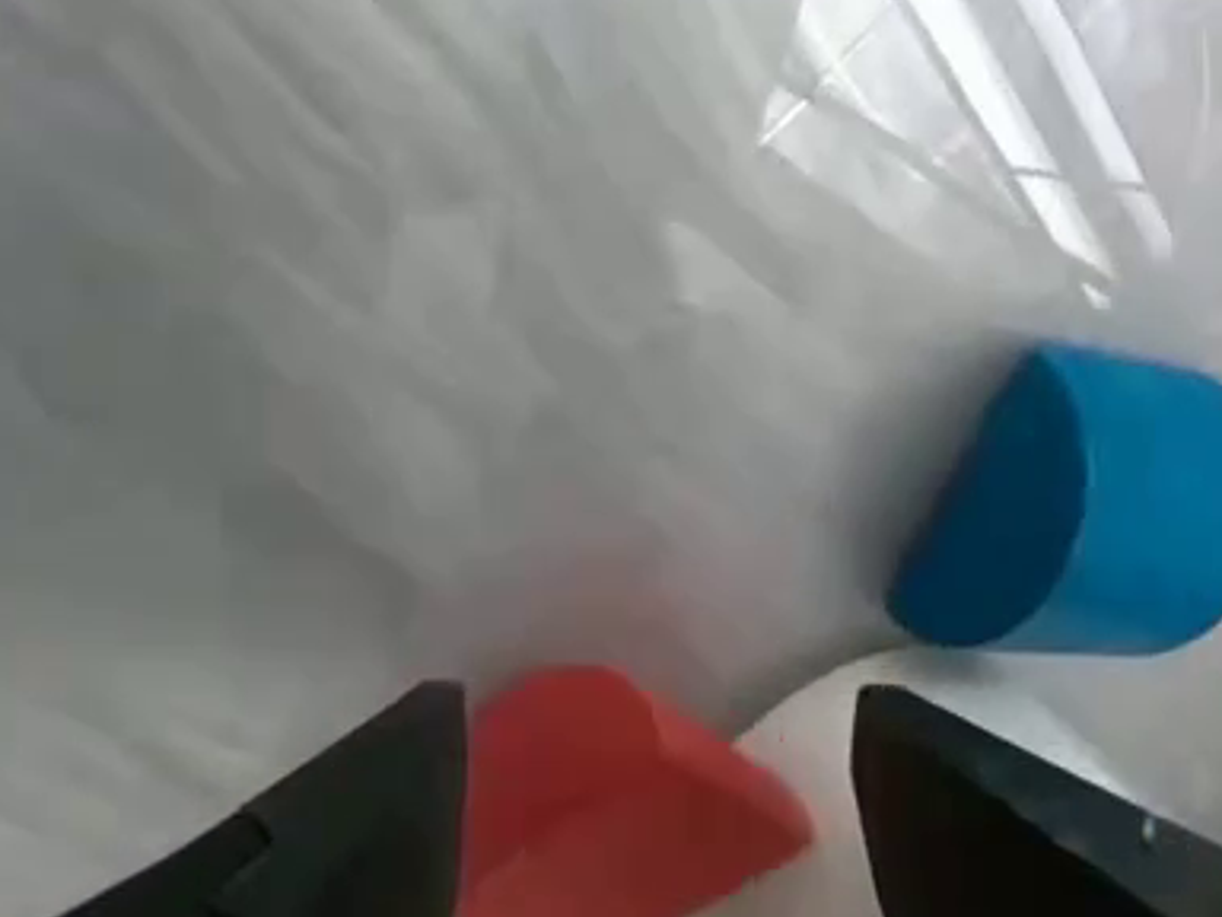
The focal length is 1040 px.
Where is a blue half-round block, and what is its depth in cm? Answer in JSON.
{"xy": [1086, 504], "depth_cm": 11.2}
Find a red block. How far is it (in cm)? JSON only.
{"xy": [609, 819], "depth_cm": 11.6}
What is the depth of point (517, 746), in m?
0.122
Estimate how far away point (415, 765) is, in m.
0.083
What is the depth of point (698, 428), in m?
0.118
